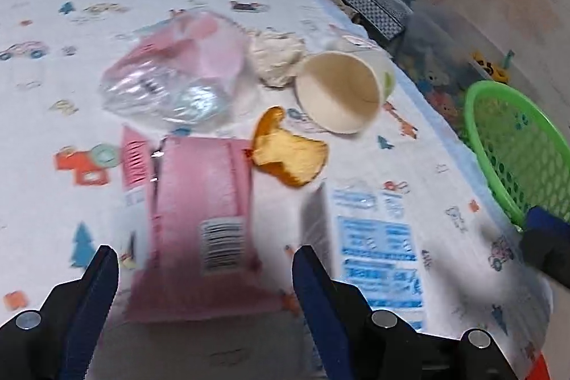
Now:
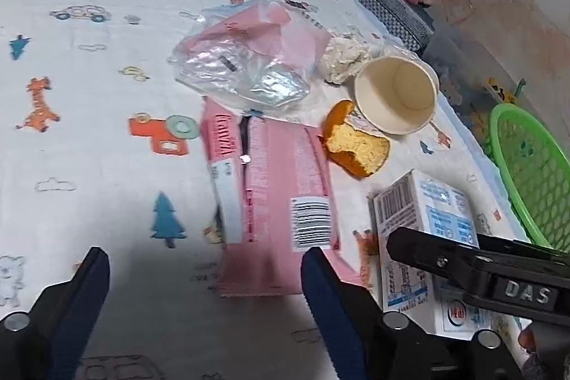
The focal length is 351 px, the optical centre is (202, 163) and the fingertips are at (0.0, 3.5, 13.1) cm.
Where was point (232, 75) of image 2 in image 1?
[152, 97]
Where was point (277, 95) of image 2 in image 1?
[198, 112]
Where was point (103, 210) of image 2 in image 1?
[29, 244]
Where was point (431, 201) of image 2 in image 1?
[347, 210]
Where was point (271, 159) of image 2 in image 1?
[181, 182]
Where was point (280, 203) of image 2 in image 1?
[189, 227]
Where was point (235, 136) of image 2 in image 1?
[148, 162]
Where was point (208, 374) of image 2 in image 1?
out of view
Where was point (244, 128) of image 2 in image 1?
[161, 151]
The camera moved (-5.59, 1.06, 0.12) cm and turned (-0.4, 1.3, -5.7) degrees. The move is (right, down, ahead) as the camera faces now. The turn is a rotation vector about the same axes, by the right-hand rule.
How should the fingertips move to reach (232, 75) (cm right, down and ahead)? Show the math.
Same point in image 1: (152, 97)
Lens distortion: small
Without the rotation = (152, 97) rotated by (0.4, -1.3, 5.7) degrees = (151, 89)
Disparity in x = 151 − 232 = -81 px
Pixels from centre = 151 − 202 = -51 px
Depth = (focal length × move right − pixels from centre × move ahead) ÷ disparity = (351 × (-5.59) − (-51) × 0.12) ÷ (-81) = (-1962.09 − (-6.12)) ÷ (-81) = -1955.97 ÷ (-81) = 24.1 cm
Right of the camera ≈ 2.1 cm
Down from the camera ≈ -6.2 cm
From the fingertips = (right, down, depth) − fingertips = (2.1, -6.2, 24.1) − (0.0, 3.5, 13.1) = (2.1, -9.7, 11.0) cm
Between the fingers? no
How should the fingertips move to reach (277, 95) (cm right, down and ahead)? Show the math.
Same point in image 1: (198, 112)
Lens distortion: small
Without the rotation = (198, 112) rotated by (0.4, -1.3, 5.7) degrees = (195, 109)
Disparity in x = 195 − 277 = -82 px
Pixels from centre = 195 − 202 = -7 px
Depth = (focal length × move right − pixels from centre × move ahead) ÷ disparity = (351 × (-5.59) − (-7) × 0.12) ÷ (-82) = (-1962.09 − (-0.84)) ÷ (-82) = -1961.25 ÷ (-82) = 23.9 cm
Right of the camera ≈ 5.3 cm
Down from the camera ≈ -4.7 cm
From the fingertips = (right, down, depth) − fingertips = (5.3, -4.7, 23.9) − (0.0, 3.5, 13.1) = (5.3, -8.2, 10.8) cm
Between the fingers? no
